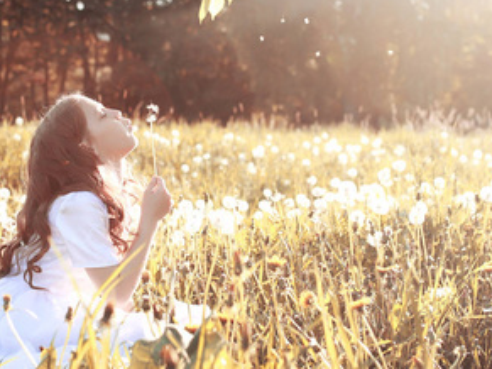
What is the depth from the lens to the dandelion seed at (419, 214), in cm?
307.4
